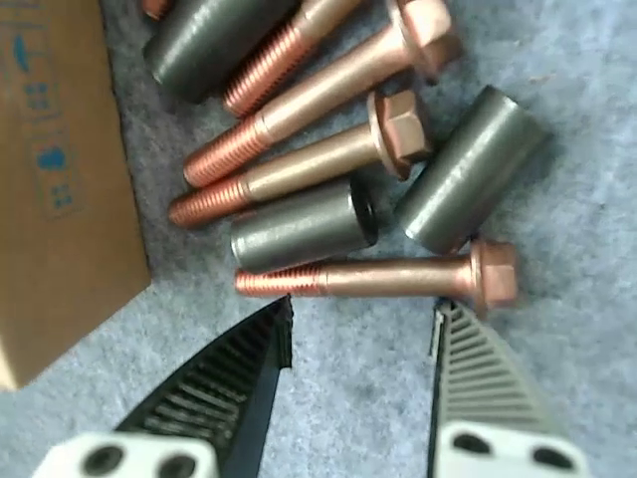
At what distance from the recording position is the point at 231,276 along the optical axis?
0.450 ft

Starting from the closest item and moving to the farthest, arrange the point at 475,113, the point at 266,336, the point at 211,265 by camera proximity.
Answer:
the point at 475,113 < the point at 266,336 < the point at 211,265

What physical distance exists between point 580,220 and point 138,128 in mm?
118

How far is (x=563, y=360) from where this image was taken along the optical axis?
11.8cm

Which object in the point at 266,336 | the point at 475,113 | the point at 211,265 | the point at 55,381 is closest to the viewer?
the point at 475,113

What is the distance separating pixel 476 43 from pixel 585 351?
0.081 m

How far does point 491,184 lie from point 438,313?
0.128ft

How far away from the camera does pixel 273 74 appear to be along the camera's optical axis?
10.6 cm

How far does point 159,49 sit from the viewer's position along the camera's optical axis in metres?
0.104

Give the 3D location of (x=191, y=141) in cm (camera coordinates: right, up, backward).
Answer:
(-3.5, 2.7, -12.6)

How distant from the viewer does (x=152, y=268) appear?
0.474 feet

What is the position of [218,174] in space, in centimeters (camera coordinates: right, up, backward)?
(-2.7, 1.7, -11.9)

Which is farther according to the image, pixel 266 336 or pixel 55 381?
pixel 55 381

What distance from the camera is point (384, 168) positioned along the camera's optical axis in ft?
0.371

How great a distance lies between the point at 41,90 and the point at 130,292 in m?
0.060

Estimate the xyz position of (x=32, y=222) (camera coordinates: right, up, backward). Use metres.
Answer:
(-0.063, 0.004, -0.100)

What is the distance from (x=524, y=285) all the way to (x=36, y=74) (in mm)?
124

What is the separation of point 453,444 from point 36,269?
0.094 metres

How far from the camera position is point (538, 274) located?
0.112 m

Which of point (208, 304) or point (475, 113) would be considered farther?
point (208, 304)

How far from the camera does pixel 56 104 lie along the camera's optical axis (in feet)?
0.340

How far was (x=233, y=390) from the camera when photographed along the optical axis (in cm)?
9.3

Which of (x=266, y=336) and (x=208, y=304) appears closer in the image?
(x=266, y=336)
